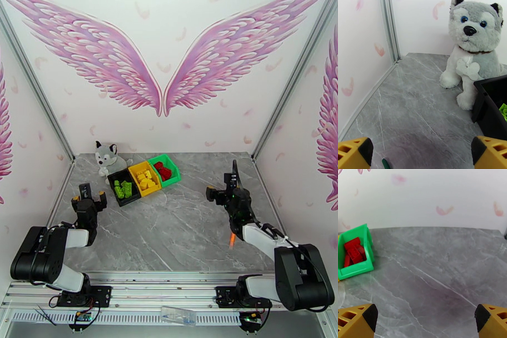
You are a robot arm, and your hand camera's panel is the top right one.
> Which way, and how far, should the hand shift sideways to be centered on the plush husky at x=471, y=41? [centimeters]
right by 7.7 cm
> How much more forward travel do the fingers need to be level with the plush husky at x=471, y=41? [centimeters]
about 12.1 cm
